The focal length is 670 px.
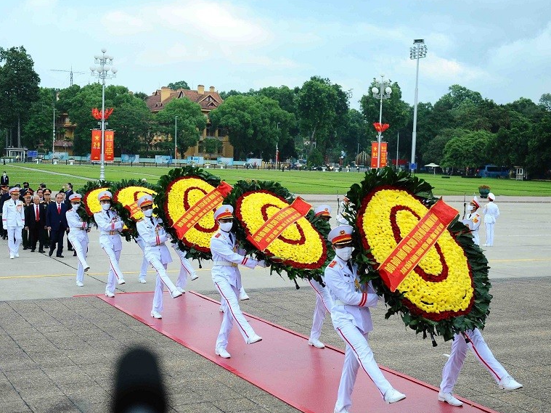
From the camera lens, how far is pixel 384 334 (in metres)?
11.2

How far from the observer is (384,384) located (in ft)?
22.2

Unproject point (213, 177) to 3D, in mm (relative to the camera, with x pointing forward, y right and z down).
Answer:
(13050, -1205, -567)

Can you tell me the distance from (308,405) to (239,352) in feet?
8.06

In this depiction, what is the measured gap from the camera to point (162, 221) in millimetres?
12008

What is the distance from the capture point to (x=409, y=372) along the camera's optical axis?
905 centimetres

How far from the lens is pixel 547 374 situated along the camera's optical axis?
898 cm

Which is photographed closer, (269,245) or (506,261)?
(269,245)

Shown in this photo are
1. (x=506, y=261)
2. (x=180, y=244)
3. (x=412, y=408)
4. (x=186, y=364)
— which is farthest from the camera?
(x=506, y=261)

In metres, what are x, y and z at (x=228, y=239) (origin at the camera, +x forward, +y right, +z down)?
(9.97, -0.70, 0.50)

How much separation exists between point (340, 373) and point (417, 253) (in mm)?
2601

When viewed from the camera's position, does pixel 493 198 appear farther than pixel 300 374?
Yes

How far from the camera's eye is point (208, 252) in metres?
11.3

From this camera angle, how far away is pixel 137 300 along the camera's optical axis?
1335 centimetres

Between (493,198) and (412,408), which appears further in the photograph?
(493,198)

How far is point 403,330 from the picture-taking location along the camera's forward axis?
11.5 meters

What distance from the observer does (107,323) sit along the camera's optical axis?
11322 millimetres

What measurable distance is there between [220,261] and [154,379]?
7846mm

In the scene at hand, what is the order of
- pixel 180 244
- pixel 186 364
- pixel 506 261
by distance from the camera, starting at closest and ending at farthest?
pixel 186 364 → pixel 180 244 → pixel 506 261

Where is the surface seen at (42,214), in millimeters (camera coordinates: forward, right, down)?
(19612, -6841, 235)

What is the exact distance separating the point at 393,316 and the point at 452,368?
490cm

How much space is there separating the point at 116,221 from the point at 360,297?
7980 mm

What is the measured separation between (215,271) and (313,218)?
1.78 metres
